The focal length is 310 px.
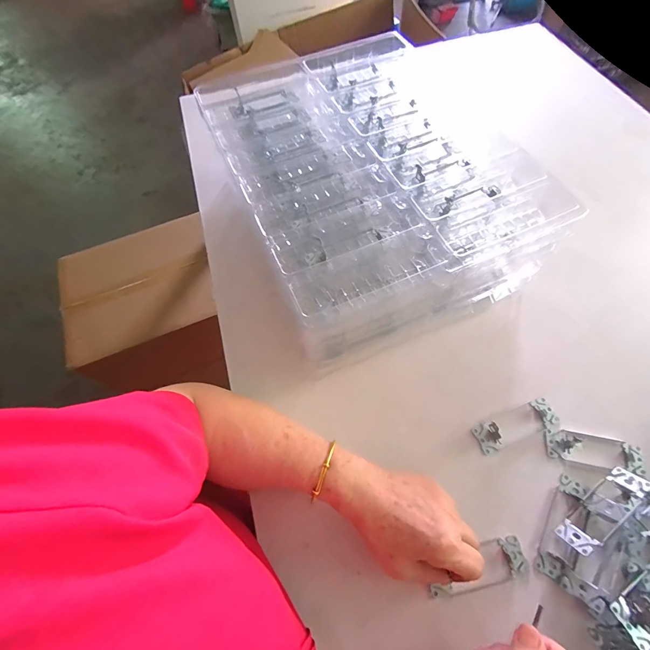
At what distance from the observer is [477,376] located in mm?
412

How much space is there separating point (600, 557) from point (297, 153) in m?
0.58

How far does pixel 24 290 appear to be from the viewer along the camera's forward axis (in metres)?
1.63

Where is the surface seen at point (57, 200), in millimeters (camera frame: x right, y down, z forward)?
(-1399, -651, 1645)

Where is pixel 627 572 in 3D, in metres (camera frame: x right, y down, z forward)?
(0.296, 0.243, 0.308)

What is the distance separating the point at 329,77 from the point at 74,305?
0.78 m

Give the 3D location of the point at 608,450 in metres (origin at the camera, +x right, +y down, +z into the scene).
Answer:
(0.336, 0.149, 0.373)

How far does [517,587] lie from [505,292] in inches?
13.31

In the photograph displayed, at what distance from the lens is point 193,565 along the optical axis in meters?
0.20

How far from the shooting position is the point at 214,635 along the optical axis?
191 mm

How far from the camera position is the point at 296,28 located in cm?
125.5

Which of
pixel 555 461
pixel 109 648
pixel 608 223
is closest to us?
pixel 109 648

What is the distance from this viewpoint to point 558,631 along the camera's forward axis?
313mm

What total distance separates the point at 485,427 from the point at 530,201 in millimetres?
278

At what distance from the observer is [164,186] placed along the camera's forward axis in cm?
169.6

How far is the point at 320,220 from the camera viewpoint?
0.38 m

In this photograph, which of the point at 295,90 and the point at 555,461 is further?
the point at 295,90

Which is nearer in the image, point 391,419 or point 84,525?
point 84,525

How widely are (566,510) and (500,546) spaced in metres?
0.09

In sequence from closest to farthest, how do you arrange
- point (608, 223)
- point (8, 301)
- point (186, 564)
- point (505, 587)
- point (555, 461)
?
1. point (186, 564)
2. point (505, 587)
3. point (555, 461)
4. point (608, 223)
5. point (8, 301)

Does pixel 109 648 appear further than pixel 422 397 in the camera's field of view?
No

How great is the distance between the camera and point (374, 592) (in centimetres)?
32.5

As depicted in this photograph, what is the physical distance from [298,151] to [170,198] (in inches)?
63.52
